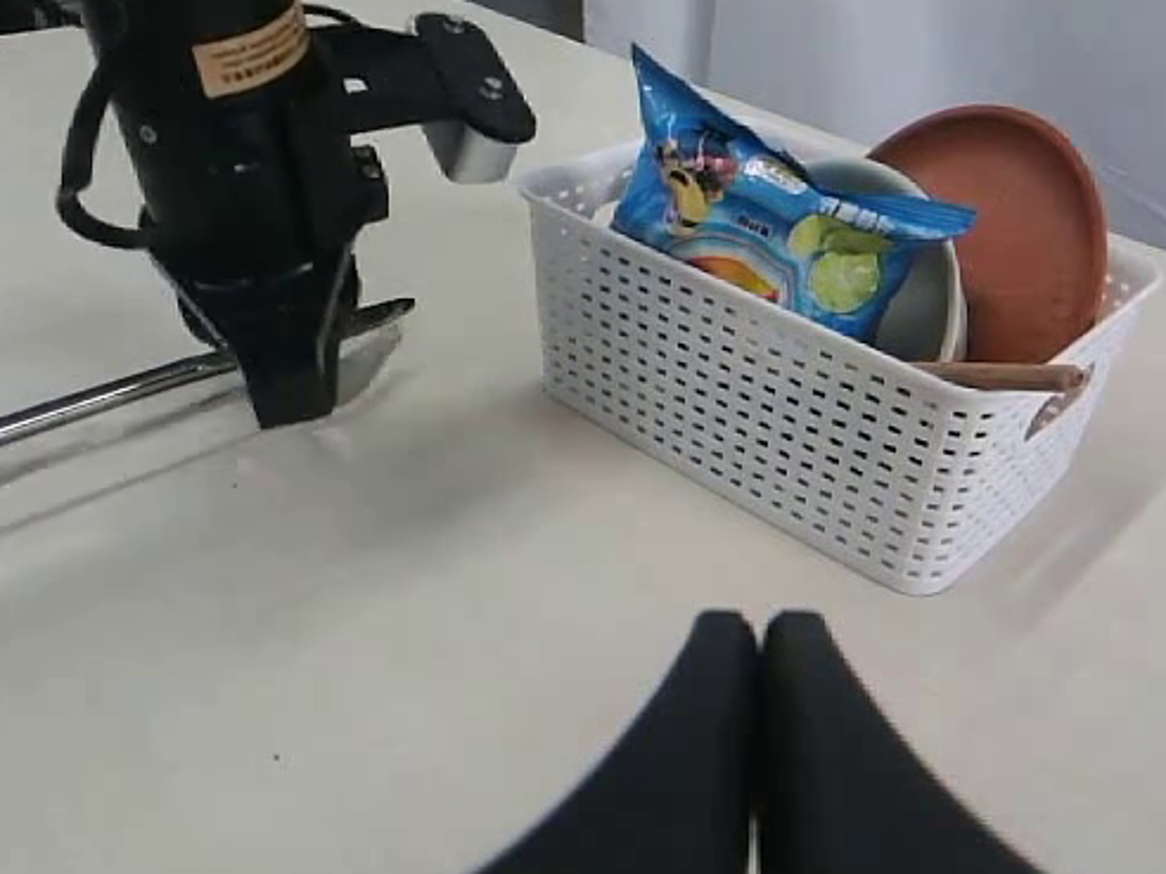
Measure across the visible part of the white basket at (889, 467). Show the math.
Physical size ~ 21.7 cm
Edge pixels: (541, 318), (1081, 435)
Size in pixels = sqrt((1081 - 541)**2 + (435 - 318)**2) = 553 px
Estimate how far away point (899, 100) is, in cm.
103.7
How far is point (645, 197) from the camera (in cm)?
41.9
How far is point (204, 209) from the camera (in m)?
0.345
